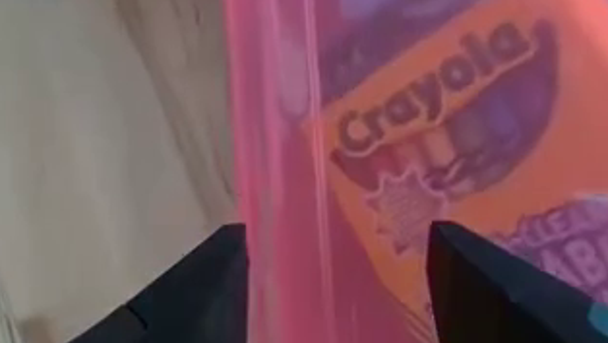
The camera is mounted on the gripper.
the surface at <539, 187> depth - 0.166 metres.
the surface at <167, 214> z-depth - 0.204 metres.
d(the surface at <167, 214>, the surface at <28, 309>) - 0.065 metres.
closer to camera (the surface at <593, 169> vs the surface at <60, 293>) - The surface at <593, 169>.
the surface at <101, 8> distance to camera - 0.209 metres.
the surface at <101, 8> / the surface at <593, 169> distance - 0.160 metres.
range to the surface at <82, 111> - 0.212 metres.
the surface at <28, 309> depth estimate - 0.219 metres.
